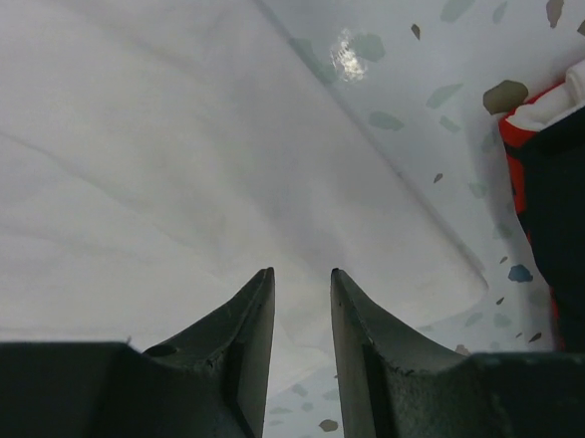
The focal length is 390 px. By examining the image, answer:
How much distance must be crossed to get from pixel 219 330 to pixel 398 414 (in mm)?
44

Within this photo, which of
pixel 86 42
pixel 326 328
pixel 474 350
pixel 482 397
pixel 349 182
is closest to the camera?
pixel 482 397

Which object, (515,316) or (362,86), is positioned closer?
(362,86)

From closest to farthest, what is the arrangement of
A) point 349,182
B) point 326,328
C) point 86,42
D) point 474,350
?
point 86,42, point 349,182, point 326,328, point 474,350

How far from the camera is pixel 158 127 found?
0.503 feet

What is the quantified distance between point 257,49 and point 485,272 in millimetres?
169

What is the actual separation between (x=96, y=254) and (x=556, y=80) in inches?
8.43

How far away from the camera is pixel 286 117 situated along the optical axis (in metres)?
0.156

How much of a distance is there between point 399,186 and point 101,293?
0.511 feet

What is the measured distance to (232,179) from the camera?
16.9 cm

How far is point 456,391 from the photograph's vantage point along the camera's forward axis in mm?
35

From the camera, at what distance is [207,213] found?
0.582 ft

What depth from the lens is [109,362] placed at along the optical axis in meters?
0.033

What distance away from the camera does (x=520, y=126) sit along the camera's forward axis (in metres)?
0.145

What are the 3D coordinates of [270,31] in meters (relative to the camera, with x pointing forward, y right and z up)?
(0.137, -0.008, 0.065)

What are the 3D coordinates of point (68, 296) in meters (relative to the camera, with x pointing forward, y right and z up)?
(0.198, -0.112, -0.039)

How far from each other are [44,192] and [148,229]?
0.044 metres

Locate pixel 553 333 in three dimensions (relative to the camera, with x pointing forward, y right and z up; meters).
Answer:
(0.255, 0.176, -0.078)

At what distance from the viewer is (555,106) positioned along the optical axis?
0.491ft

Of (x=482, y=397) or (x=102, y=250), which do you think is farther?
(x=102, y=250)

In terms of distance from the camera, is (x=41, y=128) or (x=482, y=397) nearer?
(x=482, y=397)

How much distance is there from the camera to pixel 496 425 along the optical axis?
1.14 inches

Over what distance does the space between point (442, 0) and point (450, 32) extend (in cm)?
1.2
